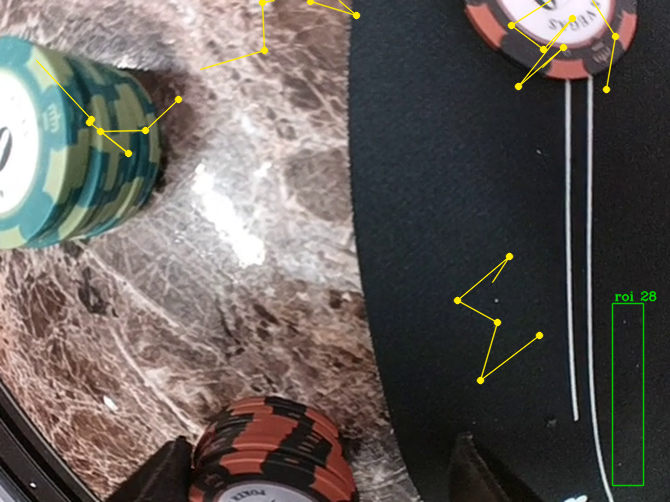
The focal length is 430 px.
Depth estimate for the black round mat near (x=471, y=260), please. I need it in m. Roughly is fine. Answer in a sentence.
From the lens, the black round mat near (x=471, y=260) is about 0.09 m away.
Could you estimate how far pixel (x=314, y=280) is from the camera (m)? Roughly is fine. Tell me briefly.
Measured from the camera, pixel (x=314, y=280) is 0.09 m away.
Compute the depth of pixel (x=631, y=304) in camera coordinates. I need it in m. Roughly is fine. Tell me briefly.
The depth of pixel (x=631, y=304) is 0.08 m.
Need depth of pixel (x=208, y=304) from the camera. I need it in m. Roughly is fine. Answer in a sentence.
From the viewpoint of this photo, pixel (x=208, y=304) is 0.10 m away.
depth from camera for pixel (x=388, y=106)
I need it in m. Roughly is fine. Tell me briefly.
Along the camera's viewing axis, pixel (x=388, y=106) is 0.08 m out.
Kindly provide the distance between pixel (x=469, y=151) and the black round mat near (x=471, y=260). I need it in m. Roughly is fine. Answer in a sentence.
A straight line from pixel (x=469, y=151) to the black round mat near (x=471, y=260) would be 0.02 m long.
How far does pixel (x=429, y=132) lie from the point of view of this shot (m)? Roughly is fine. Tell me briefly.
The camera is separated from pixel (x=429, y=132) by 0.08 m.
